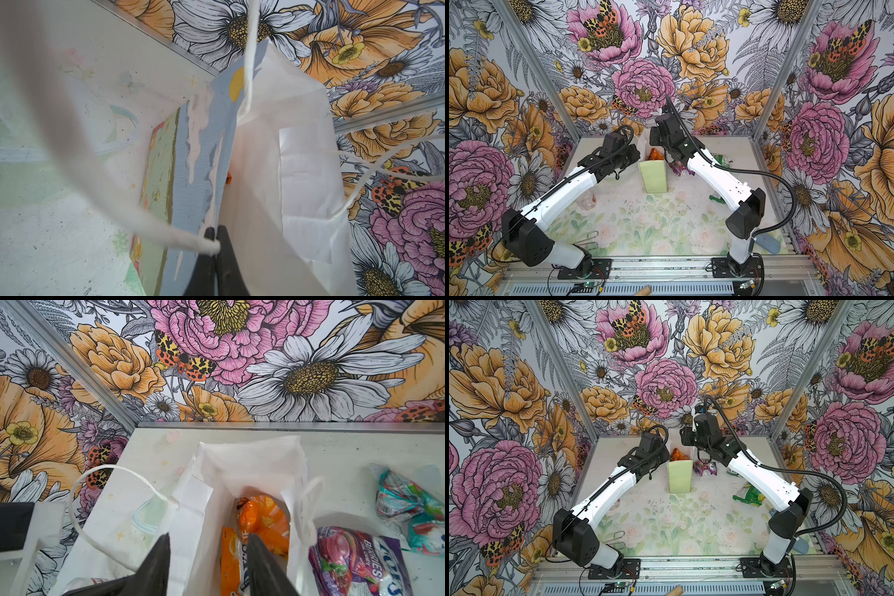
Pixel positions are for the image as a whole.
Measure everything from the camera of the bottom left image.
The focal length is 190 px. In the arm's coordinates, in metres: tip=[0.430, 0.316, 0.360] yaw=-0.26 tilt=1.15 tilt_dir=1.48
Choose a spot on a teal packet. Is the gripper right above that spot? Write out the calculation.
Teal packet: pixel (424, 514)
Where the gripper would land: (271, 579)
Offset right in the picture ≈ 0.242 m
Offset up in the picture ≈ 0.068 m
Picture right, in the arm's axes = (cos(yaw), sin(yaw)) = (cos(-0.26), sin(-0.26)) = (0.966, -0.257)
Picture up, in the arm's axes = (-sin(yaw), cos(yaw)) = (0.257, 0.966)
Move = offset right × picture right + offset up × picture up = 0.242 × (0.966, -0.257) + 0.068 × (0.257, 0.966) = (0.251, 0.003) m
Target = tip + move = (0.430, 0.316) + (0.251, 0.003) = (0.681, 0.319) m
Distance to move = √(0.251² + 0.003²) = 0.251 m
Lined up (within 0.02 m)? 0.251 ≥ 0.02, so no
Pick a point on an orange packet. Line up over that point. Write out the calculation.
Orange packet: pixel (263, 521)
Where the gripper would land: (271, 579)
Offset right in the picture ≈ 0.012 m, after correcting for the viewing angle (in raw pixels, the point is left of the landing spot)
Offset up in the picture ≈ 0.068 m
Picture right, in the arm's axes = (cos(yaw), sin(yaw)) = (cos(-0.26), sin(-0.26)) = (0.966, -0.257)
Picture up, in the arm's axes = (-sin(yaw), cos(yaw)) = (0.257, 0.966)
Move = offset right × picture right + offset up × picture up = 0.012 × (0.966, -0.257) + 0.068 × (0.257, 0.966) = (0.029, 0.063) m
Target = tip + move = (0.430, 0.316) + (0.029, 0.063) = (0.459, 0.379) m
Distance to move = √(0.029² + 0.063²) = 0.069 m
Already lined up (within 0.02 m)? 0.069 ≥ 0.02, so no
